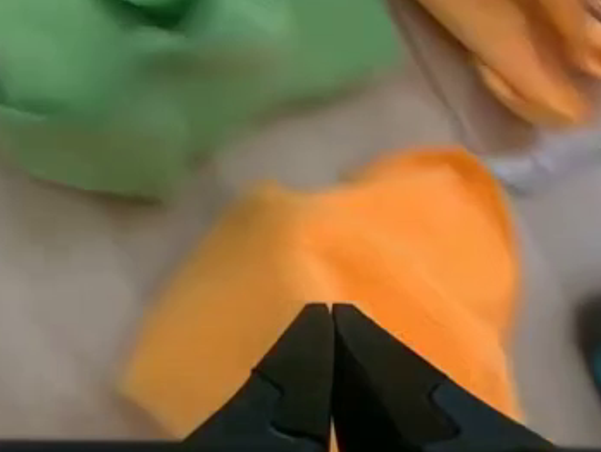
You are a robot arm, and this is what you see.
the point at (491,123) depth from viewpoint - 29 cm
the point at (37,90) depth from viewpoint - 15 cm
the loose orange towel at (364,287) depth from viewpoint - 16 cm
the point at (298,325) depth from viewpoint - 9 cm
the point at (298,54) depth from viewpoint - 21 cm
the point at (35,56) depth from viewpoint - 15 cm
